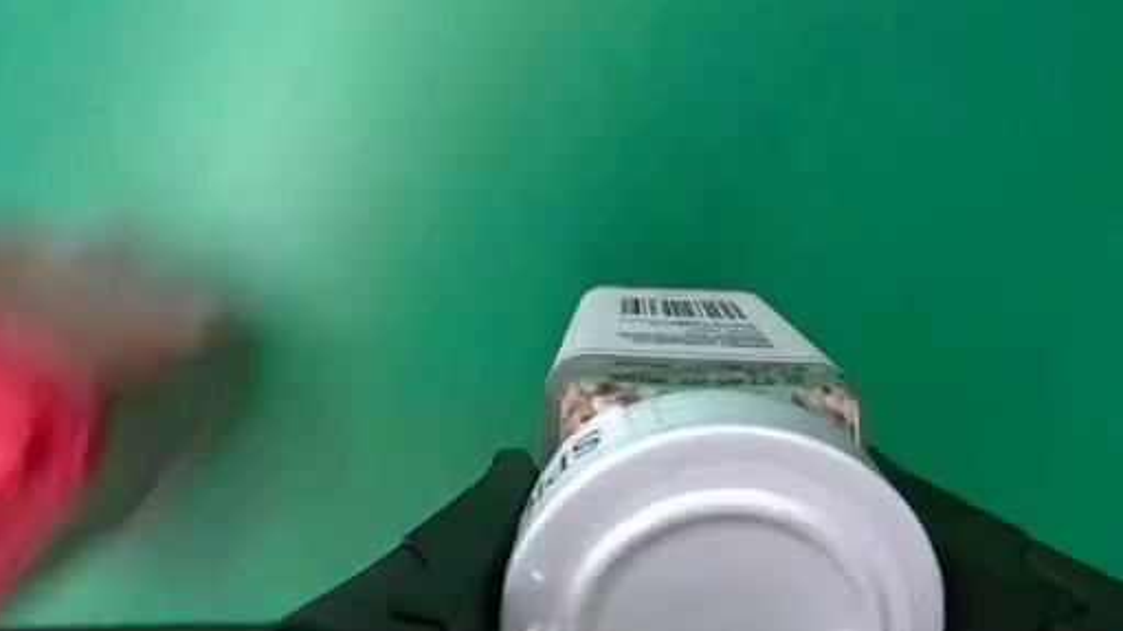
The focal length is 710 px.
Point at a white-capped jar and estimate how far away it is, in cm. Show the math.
Location: (726, 583)
Endpoints: (524, 519), (915, 519)
Span in pixels = 915 - 524 = 391 px
Real span ≈ 3.8 cm
Depth = focal length × real span / span in pixels = 710 × 3.8 / 391 = 6.9 cm
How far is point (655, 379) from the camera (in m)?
0.09
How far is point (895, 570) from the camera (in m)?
0.07
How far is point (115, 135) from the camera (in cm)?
15.2
